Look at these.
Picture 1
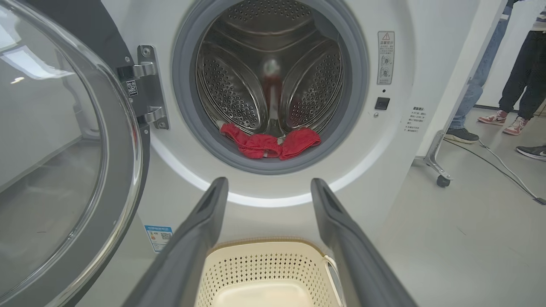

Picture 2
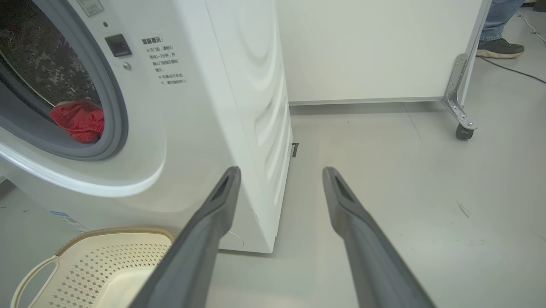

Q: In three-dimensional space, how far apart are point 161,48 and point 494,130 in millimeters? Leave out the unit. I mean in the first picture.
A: 2735
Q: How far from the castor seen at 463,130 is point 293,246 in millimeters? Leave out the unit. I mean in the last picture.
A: 673
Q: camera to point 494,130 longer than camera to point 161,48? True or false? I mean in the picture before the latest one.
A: True
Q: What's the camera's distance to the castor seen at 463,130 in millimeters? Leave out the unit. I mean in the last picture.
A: 656
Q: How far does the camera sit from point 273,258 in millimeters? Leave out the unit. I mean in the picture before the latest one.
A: 500
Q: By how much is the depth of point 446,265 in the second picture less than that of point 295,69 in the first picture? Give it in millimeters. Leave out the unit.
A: 240
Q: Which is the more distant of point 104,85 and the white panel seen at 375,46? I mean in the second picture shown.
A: white panel seen at 375,46
